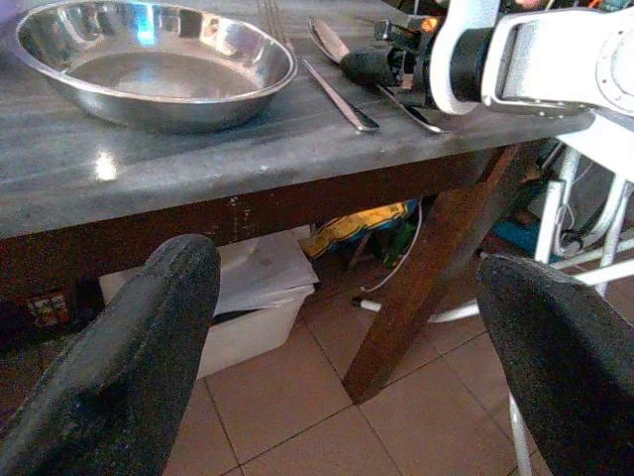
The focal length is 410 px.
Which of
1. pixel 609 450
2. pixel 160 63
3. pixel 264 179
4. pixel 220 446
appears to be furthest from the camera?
pixel 220 446

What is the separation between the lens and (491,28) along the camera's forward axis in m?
0.252

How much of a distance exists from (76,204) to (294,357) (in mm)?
817

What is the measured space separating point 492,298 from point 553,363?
0.025 metres

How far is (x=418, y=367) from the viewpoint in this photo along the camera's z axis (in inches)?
39.10

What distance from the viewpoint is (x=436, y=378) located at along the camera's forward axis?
979mm

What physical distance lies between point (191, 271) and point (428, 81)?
253 millimetres

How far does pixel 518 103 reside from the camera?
0.253 metres

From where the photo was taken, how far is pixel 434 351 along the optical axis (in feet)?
3.406

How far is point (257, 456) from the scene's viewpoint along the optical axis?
781 millimetres

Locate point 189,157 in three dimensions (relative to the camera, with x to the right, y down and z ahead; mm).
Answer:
(-72, -45, 222)

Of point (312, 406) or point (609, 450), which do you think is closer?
point (609, 450)

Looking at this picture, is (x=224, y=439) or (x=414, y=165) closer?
(x=414, y=165)

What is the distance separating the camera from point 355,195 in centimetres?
30.6

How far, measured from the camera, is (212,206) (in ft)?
0.760

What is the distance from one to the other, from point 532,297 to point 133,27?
0.307 meters

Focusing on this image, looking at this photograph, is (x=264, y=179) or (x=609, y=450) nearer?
(x=609, y=450)

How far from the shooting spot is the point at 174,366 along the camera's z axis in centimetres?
7.2

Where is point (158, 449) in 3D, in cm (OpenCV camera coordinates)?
(-2.7, 3.6, 6.8)

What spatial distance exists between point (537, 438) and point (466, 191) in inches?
18.09

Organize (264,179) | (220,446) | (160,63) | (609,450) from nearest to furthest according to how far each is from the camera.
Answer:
(609,450) < (264,179) < (160,63) < (220,446)

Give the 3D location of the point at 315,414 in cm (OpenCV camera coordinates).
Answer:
(-1.1, 37.3, 86.1)

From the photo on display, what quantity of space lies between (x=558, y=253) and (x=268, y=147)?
2.395ft
